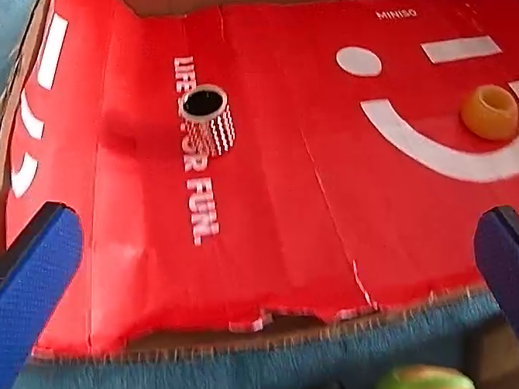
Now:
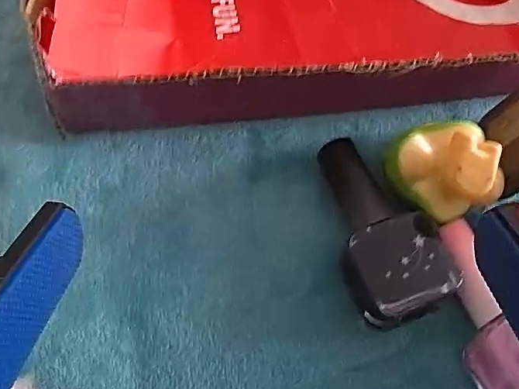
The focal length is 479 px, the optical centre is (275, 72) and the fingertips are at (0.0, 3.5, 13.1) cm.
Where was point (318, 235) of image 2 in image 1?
out of view
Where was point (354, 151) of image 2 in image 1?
[340, 388]
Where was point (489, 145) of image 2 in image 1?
out of view
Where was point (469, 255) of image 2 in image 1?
out of view
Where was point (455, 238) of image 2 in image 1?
out of view
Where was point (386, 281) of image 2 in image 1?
out of view
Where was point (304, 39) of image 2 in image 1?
[290, 240]
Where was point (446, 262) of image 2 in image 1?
out of view
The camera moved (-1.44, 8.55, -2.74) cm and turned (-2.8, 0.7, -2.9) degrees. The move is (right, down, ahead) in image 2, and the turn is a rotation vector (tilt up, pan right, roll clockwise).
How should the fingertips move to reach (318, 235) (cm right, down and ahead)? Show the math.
Match in image 1: out of view, so can't triangulate
Depth: about 17.1 cm
Right of the camera: about 1.6 cm
Down from the camera: about 6.1 cm
Offset = (right, down, depth) - fingertips = (1.6, 6.1, 17.1) - (0.0, 3.5, 13.1) = (1.6, 2.6, 4.0) cm
Between the fingers? no
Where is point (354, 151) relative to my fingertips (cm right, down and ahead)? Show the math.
Match in image 1: (340, 388)
Lens distortion: too large to triangulate
Depth: about 18.7 cm
Right of the camera = (x - centre x) * depth / focal length = (354 - 275) * 18.7 / 479 = 3.1 cm
Down from the camera = (y - centre y) * depth / focal length = (151 - 72) * 18.7 / 479 = 3.1 cm
Offset = (right, down, depth) - fingertips = (3.1, 3.1, 18.7) - (0.0, 3.5, 13.1) = (3.1, -0.4, 5.6) cm
Between the fingers? no
